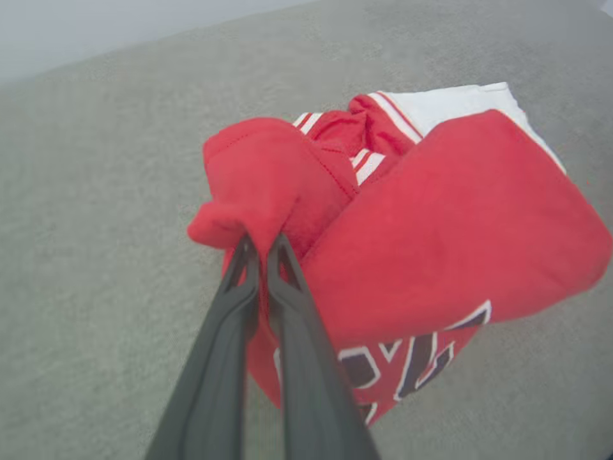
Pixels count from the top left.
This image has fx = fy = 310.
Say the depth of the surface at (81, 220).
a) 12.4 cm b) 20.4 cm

b

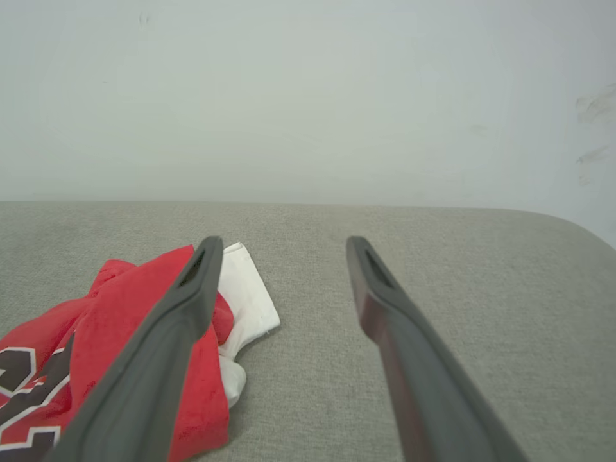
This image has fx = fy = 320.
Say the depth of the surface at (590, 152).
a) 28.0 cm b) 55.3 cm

b

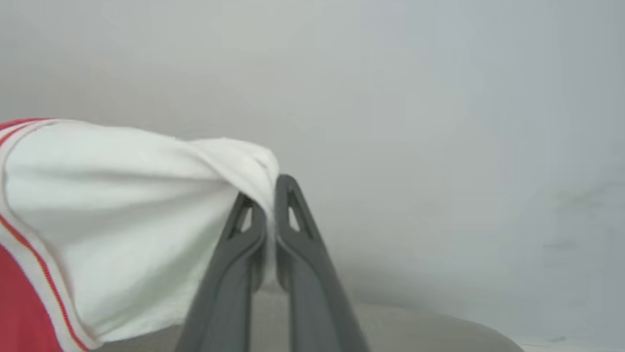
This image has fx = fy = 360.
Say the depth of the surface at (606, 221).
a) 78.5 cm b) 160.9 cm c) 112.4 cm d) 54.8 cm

d

